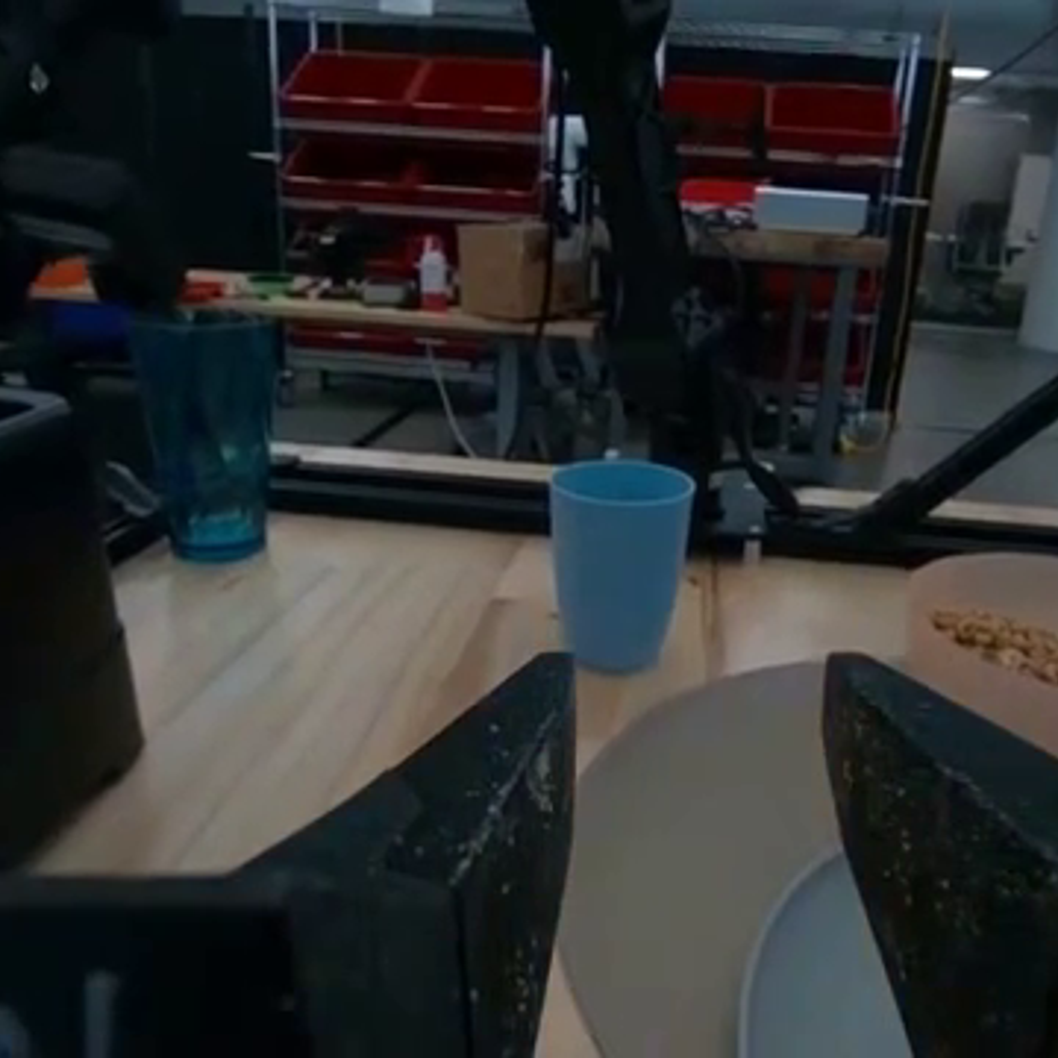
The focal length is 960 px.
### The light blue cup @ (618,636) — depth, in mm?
510 mm

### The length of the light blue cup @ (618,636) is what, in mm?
119 mm

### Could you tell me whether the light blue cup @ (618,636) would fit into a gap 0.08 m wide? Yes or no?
yes

